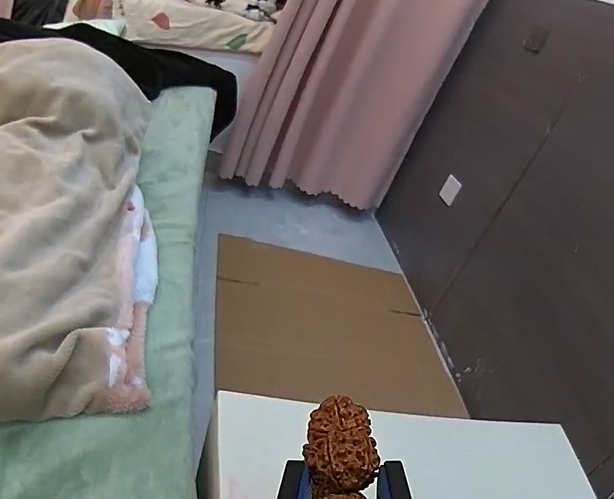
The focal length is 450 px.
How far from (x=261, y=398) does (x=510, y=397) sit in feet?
2.815

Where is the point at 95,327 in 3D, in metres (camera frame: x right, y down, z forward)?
(-0.176, 0.056, 0.337)

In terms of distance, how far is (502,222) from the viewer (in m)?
1.199

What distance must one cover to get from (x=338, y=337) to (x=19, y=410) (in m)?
1.005

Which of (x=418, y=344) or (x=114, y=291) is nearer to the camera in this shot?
(x=114, y=291)

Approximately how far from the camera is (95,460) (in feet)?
0.895

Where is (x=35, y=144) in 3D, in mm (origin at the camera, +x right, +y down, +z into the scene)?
(-318, -143, 451)

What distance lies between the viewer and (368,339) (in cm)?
124.7

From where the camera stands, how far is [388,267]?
1644 mm

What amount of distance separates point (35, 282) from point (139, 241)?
0.176 meters

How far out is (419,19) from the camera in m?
1.458

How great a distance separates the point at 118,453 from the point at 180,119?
78.3 centimetres

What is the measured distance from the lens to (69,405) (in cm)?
29.3

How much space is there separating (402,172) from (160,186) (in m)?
1.358

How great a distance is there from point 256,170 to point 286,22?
0.575 meters

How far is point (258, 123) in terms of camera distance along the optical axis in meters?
1.585

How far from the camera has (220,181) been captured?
176.4 centimetres

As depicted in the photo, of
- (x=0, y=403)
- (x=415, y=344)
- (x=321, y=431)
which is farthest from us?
(x=415, y=344)

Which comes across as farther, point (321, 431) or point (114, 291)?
point (114, 291)

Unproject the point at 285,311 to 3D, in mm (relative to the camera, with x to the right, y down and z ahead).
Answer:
(-59, 170, 1229)

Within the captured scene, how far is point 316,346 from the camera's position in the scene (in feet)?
3.761

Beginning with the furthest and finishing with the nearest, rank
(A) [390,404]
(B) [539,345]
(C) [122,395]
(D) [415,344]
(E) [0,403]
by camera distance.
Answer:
1. (D) [415,344]
2. (A) [390,404]
3. (B) [539,345]
4. (C) [122,395]
5. (E) [0,403]

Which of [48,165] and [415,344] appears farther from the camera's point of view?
[415,344]
